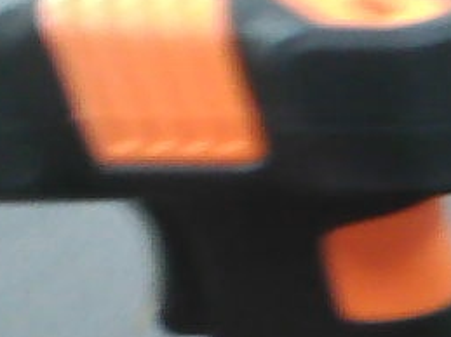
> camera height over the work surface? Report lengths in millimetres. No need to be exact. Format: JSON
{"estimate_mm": 190}
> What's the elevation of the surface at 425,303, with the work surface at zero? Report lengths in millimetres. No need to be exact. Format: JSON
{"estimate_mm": 110}
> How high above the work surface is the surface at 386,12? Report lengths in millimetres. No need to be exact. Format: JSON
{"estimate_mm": 160}
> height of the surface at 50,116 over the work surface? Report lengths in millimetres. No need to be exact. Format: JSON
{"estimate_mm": 159}
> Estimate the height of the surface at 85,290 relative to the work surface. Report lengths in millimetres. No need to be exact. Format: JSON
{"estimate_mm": 0}
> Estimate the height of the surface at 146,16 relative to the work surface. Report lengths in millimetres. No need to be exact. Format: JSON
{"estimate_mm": 167}
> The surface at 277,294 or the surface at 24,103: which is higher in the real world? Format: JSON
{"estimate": "surface at 24,103"}
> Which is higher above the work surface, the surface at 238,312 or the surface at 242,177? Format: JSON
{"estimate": "surface at 242,177"}
